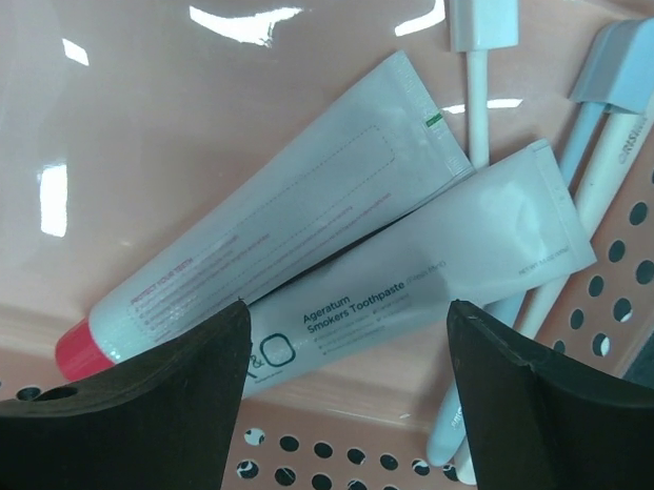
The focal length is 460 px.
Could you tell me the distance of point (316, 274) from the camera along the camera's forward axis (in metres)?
0.162

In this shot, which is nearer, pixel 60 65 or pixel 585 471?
pixel 585 471

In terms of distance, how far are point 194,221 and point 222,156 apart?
0.028 m

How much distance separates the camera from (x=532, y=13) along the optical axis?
139 millimetres

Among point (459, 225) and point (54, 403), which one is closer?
point (54, 403)

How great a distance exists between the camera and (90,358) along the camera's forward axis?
16.5 centimetres

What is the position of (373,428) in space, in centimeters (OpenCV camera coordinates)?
(2.2, 8.6, 21.1)

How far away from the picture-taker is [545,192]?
150 millimetres

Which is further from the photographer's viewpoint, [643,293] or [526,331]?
[526,331]

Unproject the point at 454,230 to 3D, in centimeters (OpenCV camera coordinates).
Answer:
(4.4, -0.5, 15.4)

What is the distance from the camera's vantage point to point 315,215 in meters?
0.159

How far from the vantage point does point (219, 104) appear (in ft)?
0.511

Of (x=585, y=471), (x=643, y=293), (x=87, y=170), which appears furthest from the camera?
(x=87, y=170)

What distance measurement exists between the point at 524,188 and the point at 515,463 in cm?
9.5

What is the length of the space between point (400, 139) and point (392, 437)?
0.137m

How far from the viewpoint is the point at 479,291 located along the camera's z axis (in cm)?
15.8

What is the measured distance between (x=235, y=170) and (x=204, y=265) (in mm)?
35

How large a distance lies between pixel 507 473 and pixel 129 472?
71 millimetres

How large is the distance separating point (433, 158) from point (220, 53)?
0.254ft

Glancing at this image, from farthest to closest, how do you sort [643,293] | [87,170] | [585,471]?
1. [87,170]
2. [643,293]
3. [585,471]

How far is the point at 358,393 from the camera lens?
0.691 ft

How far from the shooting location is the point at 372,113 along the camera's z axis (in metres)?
0.152

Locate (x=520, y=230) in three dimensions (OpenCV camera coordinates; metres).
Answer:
(0.066, -0.005, 0.152)
